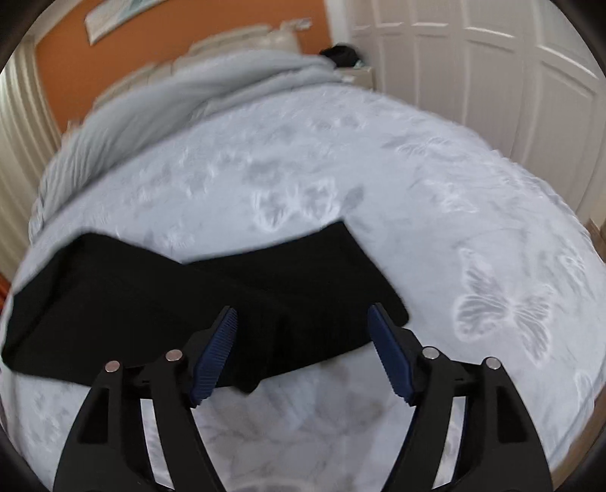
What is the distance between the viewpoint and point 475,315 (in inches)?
5.58

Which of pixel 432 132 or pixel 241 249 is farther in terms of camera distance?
pixel 432 132

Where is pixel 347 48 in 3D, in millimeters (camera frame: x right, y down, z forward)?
(356, -1540, 1298)

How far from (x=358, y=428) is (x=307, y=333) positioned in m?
0.081

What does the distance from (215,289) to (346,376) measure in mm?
127

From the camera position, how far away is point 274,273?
20.1 cm

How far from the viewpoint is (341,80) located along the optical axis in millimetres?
811

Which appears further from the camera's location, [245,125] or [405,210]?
[245,125]

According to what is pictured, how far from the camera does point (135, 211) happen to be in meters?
0.363

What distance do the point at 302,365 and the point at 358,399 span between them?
0.047 metres

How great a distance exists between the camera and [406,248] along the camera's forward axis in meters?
0.199

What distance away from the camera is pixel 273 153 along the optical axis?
1.263 ft

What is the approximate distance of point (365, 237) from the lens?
218mm

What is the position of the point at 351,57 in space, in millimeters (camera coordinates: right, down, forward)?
(386, -1460, 1336)

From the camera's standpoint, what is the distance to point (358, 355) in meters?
0.151

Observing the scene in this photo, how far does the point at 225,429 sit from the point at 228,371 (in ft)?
0.158

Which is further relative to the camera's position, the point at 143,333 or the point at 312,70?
the point at 312,70
